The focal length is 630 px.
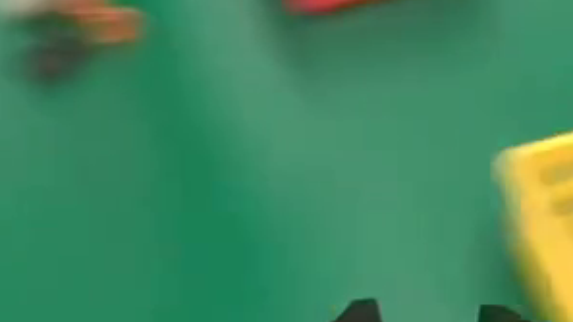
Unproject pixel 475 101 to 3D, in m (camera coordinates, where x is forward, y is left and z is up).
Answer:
(0.342, -0.105, 0.033)

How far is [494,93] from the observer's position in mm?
344

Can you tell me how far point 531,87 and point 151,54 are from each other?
22.0 cm

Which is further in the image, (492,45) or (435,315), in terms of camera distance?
(492,45)

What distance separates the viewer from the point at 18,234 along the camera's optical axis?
323 mm

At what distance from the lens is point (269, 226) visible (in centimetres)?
30.9

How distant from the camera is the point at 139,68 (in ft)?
1.256

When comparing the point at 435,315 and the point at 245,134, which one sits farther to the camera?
the point at 245,134

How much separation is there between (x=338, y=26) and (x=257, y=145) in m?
0.098

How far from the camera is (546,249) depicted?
0.242 metres

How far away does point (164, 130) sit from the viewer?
353 mm

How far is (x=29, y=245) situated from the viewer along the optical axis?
0.318 meters

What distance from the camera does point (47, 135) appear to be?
35.9cm

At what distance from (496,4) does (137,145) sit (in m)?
0.229

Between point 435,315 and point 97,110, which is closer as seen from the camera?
point 435,315

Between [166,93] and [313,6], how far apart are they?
4.06 inches

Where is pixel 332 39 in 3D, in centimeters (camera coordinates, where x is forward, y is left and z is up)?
(38.1, -2.9, 7.1)

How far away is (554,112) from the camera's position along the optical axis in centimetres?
33.2

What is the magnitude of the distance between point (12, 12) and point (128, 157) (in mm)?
134

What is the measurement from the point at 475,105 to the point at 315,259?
12.8 cm

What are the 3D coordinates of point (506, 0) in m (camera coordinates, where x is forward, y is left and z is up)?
(0.387, -0.137, 0.100)
